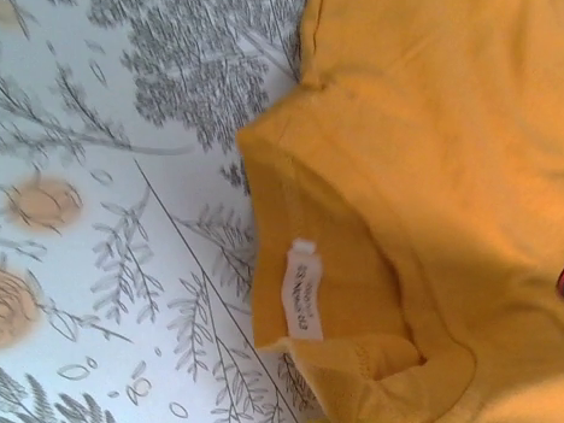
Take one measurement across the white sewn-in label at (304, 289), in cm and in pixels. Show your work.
Physical size ≈ 1.5 cm
Edge pixels: (282, 289), (317, 289)
Size in pixels = 317 - 282 = 35 px
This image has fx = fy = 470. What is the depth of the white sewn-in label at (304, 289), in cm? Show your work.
Distance = focal length · physical size / size in pixels = 470 · 1.5 / 35 = 20.1 cm
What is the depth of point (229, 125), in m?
0.20
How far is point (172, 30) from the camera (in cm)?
18.6
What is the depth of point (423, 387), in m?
0.19
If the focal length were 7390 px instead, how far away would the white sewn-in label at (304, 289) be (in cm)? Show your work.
Distance = focal length · physical size / size in pixels = 7390 · 1.5 / 35 = 316.7 cm
